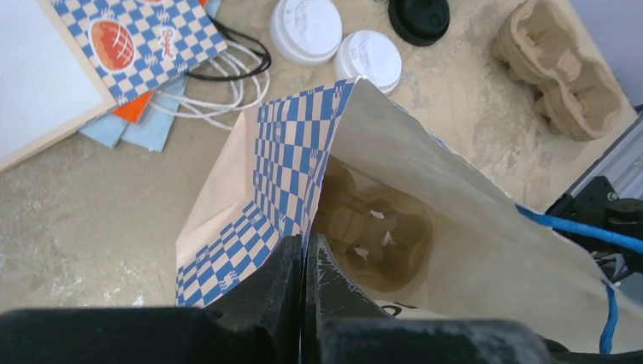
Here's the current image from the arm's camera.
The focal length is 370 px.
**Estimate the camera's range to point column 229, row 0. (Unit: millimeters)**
Around 441 mm.

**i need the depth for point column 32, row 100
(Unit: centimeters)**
Around 35.9 cm.

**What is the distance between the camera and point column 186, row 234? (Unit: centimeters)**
Around 38.9 cm.

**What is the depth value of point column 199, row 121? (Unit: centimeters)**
Around 42.0 cm.

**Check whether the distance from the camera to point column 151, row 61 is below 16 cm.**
No.

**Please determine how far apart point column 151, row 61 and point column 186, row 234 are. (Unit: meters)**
Around 0.185 m.

